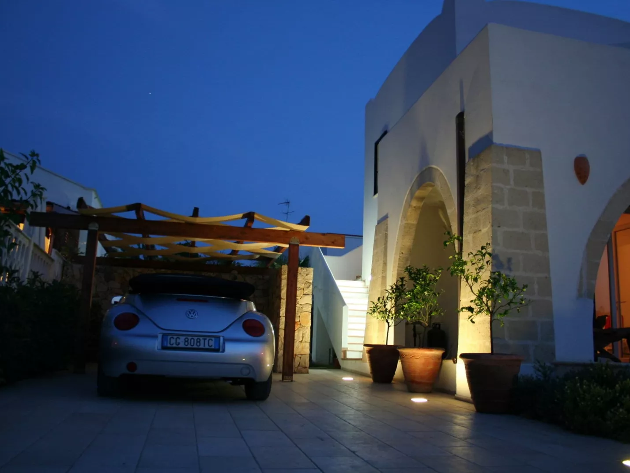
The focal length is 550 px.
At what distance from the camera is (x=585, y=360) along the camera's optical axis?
20.6ft

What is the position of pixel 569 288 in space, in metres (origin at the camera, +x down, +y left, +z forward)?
(0.62, -3.04, 6.56)

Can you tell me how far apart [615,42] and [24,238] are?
41.7ft

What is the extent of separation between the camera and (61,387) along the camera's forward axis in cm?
625

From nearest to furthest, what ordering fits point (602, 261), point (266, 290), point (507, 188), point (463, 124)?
point (507, 188) < point (463, 124) < point (602, 261) < point (266, 290)

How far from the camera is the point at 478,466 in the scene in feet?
10.1

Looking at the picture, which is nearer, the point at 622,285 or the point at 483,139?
the point at 483,139

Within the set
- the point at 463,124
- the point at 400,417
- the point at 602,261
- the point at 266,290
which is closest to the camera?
the point at 400,417

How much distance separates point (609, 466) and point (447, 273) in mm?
7611

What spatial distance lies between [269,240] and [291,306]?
1.12m

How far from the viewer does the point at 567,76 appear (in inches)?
278

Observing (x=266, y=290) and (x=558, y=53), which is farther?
(x=266, y=290)

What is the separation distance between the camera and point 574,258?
6.65 meters

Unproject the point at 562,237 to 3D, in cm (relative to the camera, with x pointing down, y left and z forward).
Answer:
(1, -300, 664)

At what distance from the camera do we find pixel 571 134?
6.91 m

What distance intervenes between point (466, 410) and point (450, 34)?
837 cm

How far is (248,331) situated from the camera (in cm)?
537

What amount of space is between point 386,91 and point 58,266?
29.2 feet

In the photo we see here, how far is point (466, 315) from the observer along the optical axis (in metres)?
6.59

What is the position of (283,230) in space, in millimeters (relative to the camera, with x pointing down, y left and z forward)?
(-96, 511, 8871)

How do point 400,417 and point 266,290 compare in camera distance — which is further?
point 266,290

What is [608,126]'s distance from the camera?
23.3 ft

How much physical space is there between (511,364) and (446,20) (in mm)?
8518
